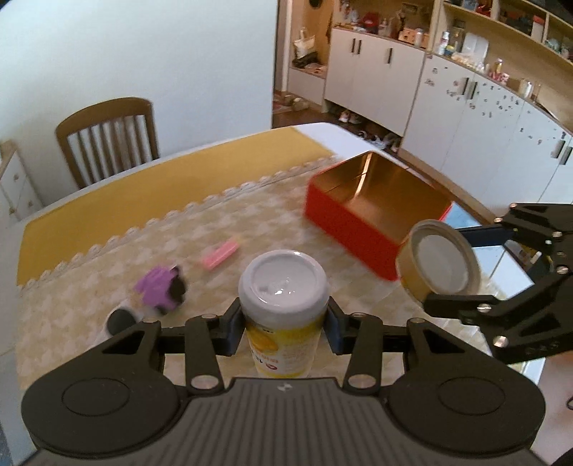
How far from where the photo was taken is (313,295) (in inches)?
4.66

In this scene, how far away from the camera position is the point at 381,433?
1.56 inches

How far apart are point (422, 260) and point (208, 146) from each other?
50.0 cm

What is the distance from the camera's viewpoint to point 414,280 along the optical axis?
17.0cm

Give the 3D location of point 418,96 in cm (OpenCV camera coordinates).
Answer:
(102.9, -109.1, 165.6)

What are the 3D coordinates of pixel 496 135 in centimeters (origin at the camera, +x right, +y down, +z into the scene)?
(143.3, -69.7, 127.9)

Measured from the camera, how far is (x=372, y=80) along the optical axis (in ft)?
6.243

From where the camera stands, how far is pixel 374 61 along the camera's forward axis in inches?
70.35

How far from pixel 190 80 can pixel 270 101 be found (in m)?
0.479

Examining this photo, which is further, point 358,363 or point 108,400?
point 358,363

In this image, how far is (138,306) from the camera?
28.9 centimetres

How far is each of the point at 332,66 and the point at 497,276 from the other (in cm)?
249.3

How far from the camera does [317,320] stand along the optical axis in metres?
0.121

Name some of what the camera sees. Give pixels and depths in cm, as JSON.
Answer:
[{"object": "counter", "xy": [107, 251], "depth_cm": 33.9}]

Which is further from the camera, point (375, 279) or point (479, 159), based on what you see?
point (479, 159)

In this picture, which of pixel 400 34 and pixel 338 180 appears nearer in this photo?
pixel 338 180

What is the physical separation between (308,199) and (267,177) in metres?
0.118

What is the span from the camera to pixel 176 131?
109.8cm
